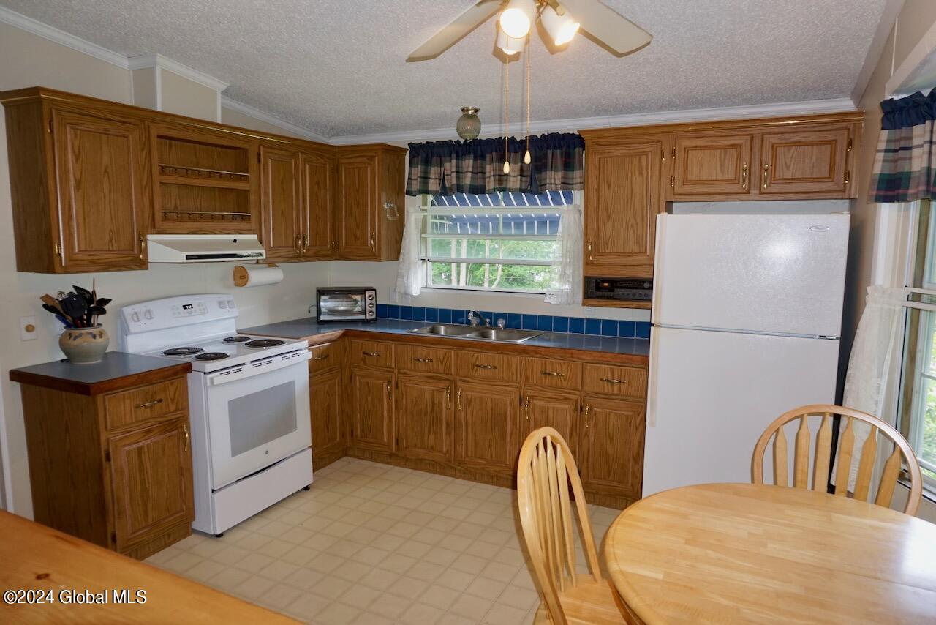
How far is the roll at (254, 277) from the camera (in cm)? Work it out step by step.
Edges: (232, 276), (283, 275)
Physical size ≈ 35.3 cm
Size in the image = √((283 − 232)² + (276 − 275)²) = 51 px
Focal length ≈ 620 px
Depth = focal length × physical size / size in the image = 620 × 35.3 / 51 = 429.1 cm
